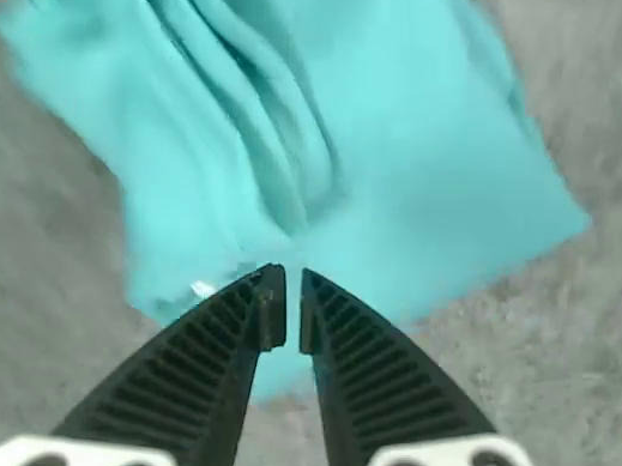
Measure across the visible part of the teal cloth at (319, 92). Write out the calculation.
Real size ≈ 14.1 cm
Edges: (121, 191), (481, 12)
Size in the image = √((481 − 121)² + (191 − 12)²) = 402 px
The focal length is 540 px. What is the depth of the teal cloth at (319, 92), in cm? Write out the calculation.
Distance from the camera = focal length × real size / size in the image = 540 × 14.1 / 402 = 18.9 cm
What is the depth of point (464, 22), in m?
0.18
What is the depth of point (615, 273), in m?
0.21
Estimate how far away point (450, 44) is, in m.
0.18
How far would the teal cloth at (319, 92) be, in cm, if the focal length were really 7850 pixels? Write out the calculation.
Distance from the camera = focal length × real size / size in the image = 7850 × 14.1 / 402 = 275.3 cm
